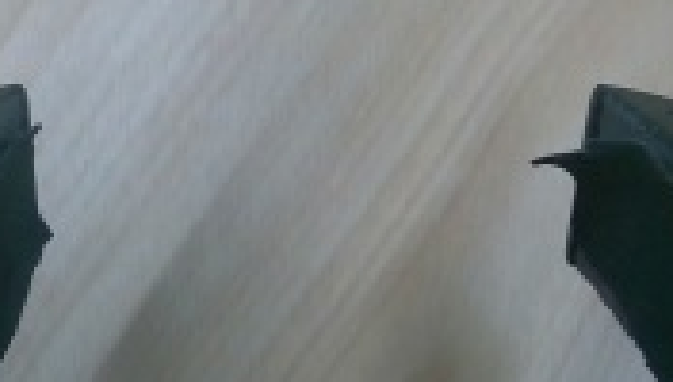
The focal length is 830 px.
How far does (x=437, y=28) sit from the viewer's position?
0.467 ft

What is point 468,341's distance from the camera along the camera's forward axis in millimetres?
125

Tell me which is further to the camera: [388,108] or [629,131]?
[388,108]

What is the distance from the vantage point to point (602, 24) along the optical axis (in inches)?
5.71

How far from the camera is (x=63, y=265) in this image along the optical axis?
12.4 centimetres

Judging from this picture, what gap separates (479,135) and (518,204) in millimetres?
13

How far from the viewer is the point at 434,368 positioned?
123mm

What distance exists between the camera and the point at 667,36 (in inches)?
5.71

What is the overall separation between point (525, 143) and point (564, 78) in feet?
0.05

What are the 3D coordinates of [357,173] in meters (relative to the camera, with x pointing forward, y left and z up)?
(0.132, -0.003, 0.003)

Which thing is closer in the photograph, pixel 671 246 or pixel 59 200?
pixel 671 246

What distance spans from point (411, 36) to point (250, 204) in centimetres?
4.0

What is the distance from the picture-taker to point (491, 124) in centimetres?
13.7

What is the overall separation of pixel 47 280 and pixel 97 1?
0.164 ft

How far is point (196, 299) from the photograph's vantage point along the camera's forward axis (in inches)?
4.86

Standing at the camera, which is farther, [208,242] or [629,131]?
[208,242]

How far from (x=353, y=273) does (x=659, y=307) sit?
0.05 meters

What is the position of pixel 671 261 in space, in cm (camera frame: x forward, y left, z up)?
(8.8, -3.3, -0.7)

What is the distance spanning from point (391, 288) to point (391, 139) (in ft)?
0.08

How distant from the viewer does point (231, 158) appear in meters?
0.13

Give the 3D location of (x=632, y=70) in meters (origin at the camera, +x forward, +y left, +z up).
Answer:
(0.142, -0.049, 0.020)
